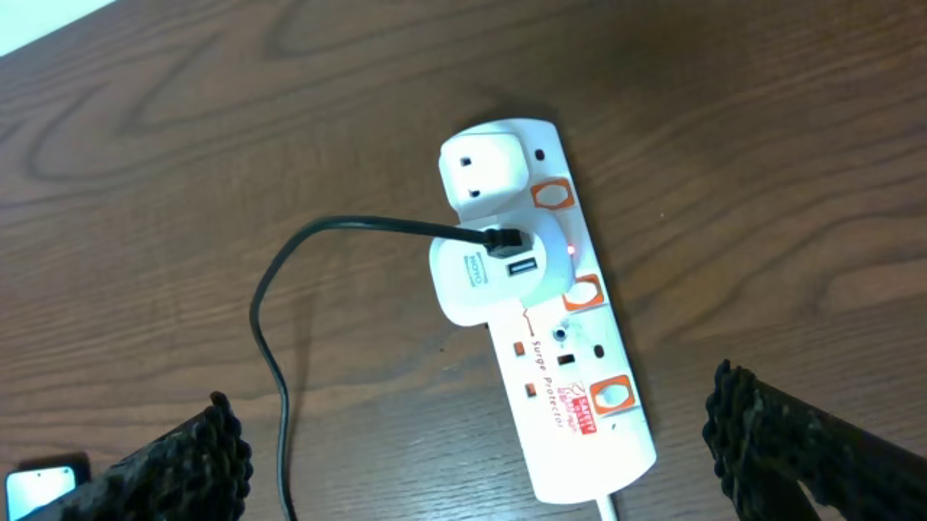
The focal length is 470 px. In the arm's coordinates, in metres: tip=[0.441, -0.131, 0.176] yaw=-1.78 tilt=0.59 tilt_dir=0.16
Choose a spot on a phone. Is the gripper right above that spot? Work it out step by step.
Phone: at (36, 485)
Spot straight below the gripper: (531, 360)
Offset right in the image ≈ -0.376 m
Offset up in the image ≈ -0.107 m
Image right, in the arm's axes = (cos(yaw), sin(yaw)) = (cos(-1.78), sin(-1.78)) = (-0.208, -0.978)
Image up, in the arm's axes = (-sin(yaw), cos(yaw)) = (0.978, -0.208)
Move = offset right × image right + offset up × image up = -0.376 × (-0.208, -0.978) + (-0.107) × (0.978, -0.208) = (-0.026, 0.390) m
Target = tip + move = (0.441, -0.131) + (-0.026, 0.390) = (0.415, 0.259) m
Distance to move = √((-0.026)² + 0.390²) = 0.391 m
Lined up (within 0.02 m)? 0.391 ≥ 0.02, so no
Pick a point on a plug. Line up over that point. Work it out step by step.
Plug: at (484, 281)
Spot straight below the gripper: (531, 360)
Offset right in the image ≈ -0.020 m
Offset up in the image ≈ 0.040 m
Image right, in the arm's axes = (cos(yaw), sin(yaw)) = (cos(-1.78), sin(-1.78)) = (-0.208, -0.978)
Image up, in the arm's axes = (-sin(yaw), cos(yaw)) = (0.978, -0.208)
Move = offset right × image right + offset up × image up = -0.020 × (-0.208, -0.978) + 0.040 × (0.978, -0.208) = (0.043, 0.011) m
Target = tip + move = (0.441, -0.131) + (0.043, 0.011) = (0.484, -0.120) m
Distance to move = √(0.043² + 0.011²) = 0.044 m
Lined up to begin with (within 0.02 m)? 0.044 ≥ 0.02, so no
